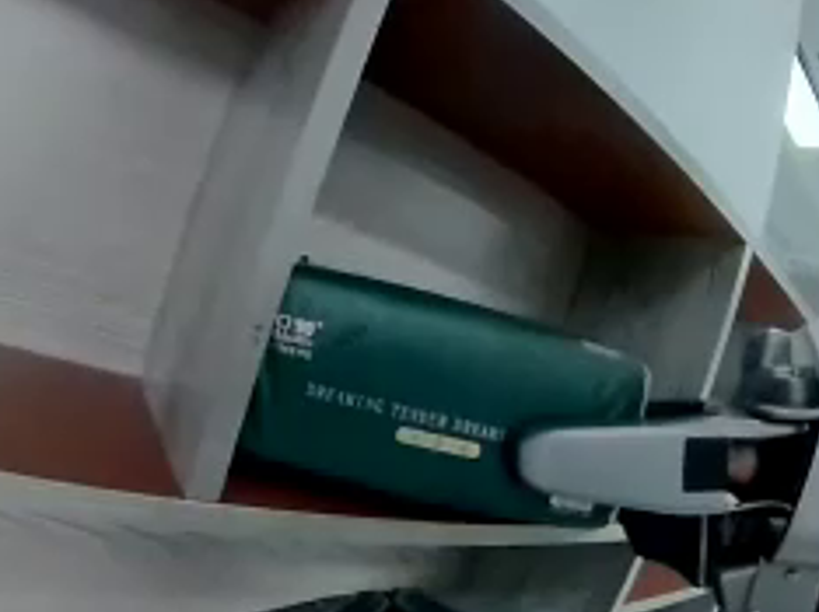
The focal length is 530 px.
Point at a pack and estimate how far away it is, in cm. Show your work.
Pixel: (418, 396)
Endpoints: (419, 507), (476, 305)
Apparent size = sqrt((476 - 419)^2 + (507 - 305)^2) = 210 px
Physical size: about 8.0 cm
Distance = focal length * physical size / apparent size = 530 * 8.0 / 210 = 20.2 cm
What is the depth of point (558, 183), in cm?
35.2
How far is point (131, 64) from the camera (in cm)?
22.6
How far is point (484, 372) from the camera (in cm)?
19.1
